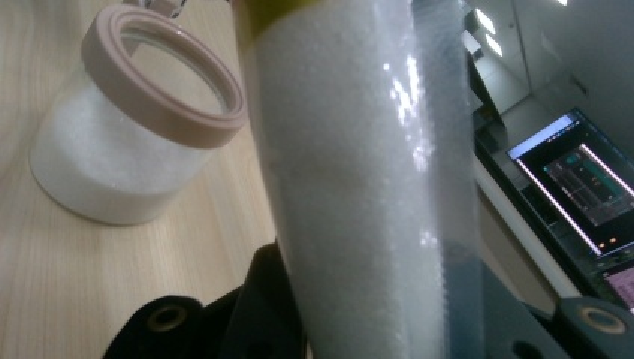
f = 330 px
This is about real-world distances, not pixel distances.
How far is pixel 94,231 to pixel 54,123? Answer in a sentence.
It comes to 0.059 m.
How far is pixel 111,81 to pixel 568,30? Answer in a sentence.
It comes to 3.625 m.
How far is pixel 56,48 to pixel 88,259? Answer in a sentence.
It comes to 0.166 m.
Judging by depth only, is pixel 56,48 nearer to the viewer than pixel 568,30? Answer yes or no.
Yes.
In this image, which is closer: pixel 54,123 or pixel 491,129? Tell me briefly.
Pixel 54,123, by the look of it.
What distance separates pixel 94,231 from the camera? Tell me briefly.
Maybe 0.176 m.
